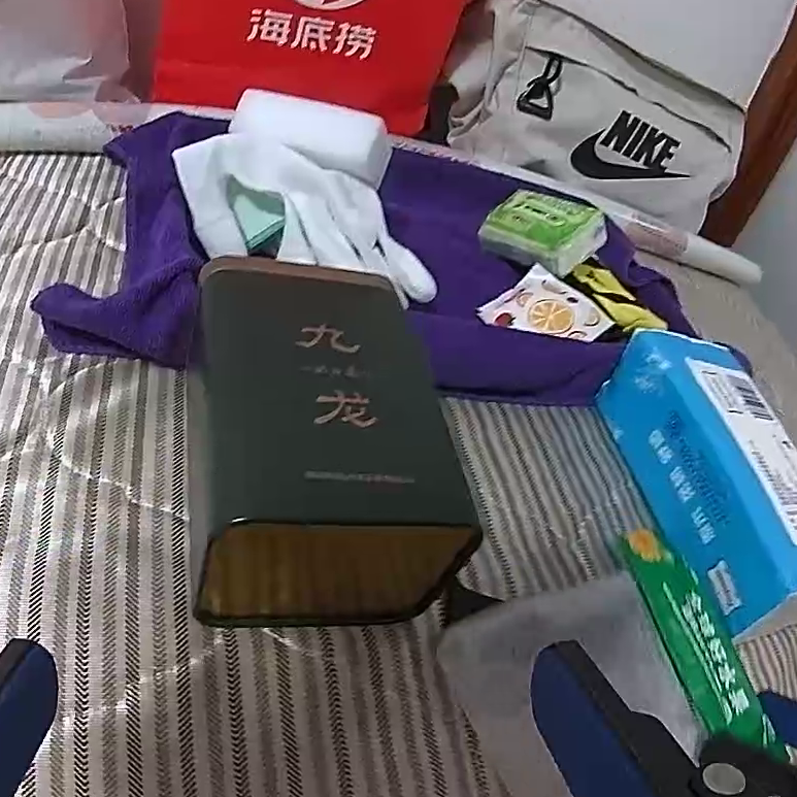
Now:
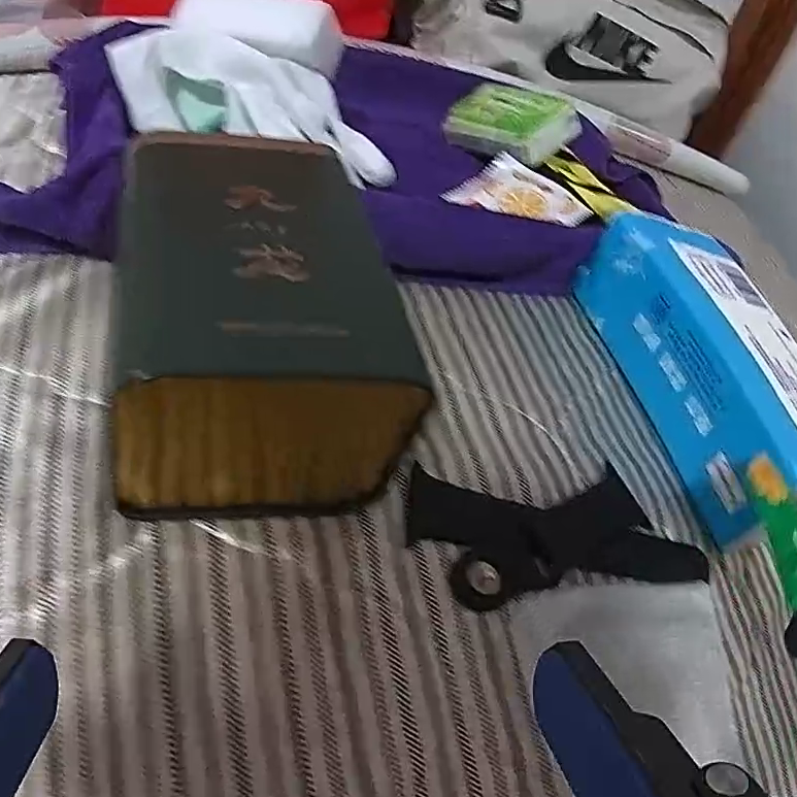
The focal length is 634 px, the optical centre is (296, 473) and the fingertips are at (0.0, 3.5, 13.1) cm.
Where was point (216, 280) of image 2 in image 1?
[297, 429]
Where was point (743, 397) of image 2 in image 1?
[744, 511]
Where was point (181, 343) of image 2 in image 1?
[270, 489]
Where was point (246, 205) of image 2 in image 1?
[316, 345]
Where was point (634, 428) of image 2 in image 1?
[645, 535]
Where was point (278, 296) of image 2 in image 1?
[352, 445]
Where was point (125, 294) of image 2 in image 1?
[217, 435]
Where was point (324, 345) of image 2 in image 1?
[393, 494]
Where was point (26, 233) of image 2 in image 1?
[97, 339]
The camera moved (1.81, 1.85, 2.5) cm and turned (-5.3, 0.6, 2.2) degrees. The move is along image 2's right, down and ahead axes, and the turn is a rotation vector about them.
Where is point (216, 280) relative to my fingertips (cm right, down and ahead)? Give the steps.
Match in image 1: (297, 429)
Lens distortion: too large to triangulate
Depth by eye: about 15.2 cm
Right of the camera: about -2.0 cm
Down from the camera: about -4.8 cm
From the fingertips = (right, down, depth) - fingertips = (-2.0, -4.8, 15.2) - (0.0, 3.5, 13.1) = (-2.0, -8.3, 2.1) cm
Between the fingers? no
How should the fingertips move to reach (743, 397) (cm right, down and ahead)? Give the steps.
Match in image 1: (744, 511)
Lens distortion: too large to triangulate
Depth by eye: about 20.0 cm
Right of the camera: about 17.4 cm
Down from the camera: about -3.0 cm
From the fingertips = (right, down, depth) - fingertips = (17.4, -3.0, 20.0) - (0.0, 3.5, 13.1) = (17.4, -6.5, 6.9) cm
Between the fingers? no
